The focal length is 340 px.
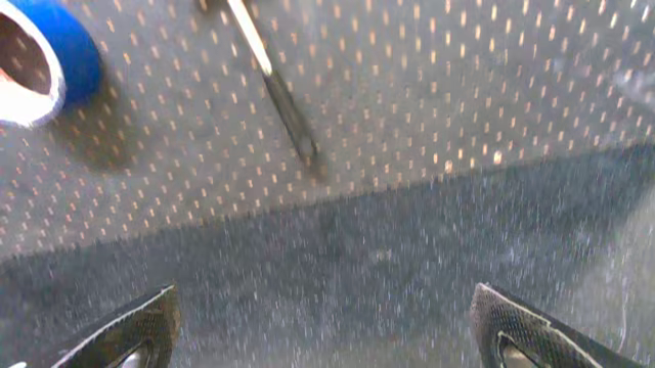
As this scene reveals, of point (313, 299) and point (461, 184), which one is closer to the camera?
point (313, 299)

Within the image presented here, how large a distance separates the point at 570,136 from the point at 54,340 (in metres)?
0.521

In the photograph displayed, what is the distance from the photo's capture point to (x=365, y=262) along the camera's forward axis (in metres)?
0.294

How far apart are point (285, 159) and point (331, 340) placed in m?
0.174

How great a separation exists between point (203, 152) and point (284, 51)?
127 mm

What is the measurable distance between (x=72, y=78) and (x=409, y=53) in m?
0.265

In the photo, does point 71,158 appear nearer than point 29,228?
Yes

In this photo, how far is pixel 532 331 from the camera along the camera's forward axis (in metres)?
0.073

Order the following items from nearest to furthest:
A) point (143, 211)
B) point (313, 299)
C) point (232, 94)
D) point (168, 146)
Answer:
point (313, 299), point (232, 94), point (168, 146), point (143, 211)

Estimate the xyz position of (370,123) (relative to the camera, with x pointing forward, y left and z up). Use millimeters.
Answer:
(318, -43, 61)

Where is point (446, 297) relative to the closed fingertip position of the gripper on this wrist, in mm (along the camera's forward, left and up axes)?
(155, -92, -54)

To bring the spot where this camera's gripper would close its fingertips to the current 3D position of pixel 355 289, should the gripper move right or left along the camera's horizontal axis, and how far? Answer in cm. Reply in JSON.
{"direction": "right", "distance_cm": 2.4}

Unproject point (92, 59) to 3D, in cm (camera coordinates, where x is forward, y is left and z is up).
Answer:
(27.0, 18.9, 10.3)

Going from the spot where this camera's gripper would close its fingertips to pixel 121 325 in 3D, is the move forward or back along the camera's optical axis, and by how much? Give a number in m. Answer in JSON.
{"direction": "back", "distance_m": 0.027}

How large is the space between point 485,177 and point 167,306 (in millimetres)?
333

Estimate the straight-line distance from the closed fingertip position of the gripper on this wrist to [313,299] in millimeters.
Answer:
187

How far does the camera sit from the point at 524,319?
7.7 cm

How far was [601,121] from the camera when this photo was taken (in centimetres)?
32.6

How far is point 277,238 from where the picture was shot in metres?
0.338

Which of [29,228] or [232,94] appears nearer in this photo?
[232,94]

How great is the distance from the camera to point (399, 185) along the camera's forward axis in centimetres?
35.9

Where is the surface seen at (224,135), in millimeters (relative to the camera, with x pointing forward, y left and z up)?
(321, 97, 49)

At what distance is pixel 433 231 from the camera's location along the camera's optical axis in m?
0.306

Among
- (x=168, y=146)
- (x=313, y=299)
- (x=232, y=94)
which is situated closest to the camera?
(x=313, y=299)

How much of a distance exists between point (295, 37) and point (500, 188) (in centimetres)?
24.0

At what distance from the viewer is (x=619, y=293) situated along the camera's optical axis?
231 millimetres

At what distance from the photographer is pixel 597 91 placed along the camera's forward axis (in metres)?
0.309
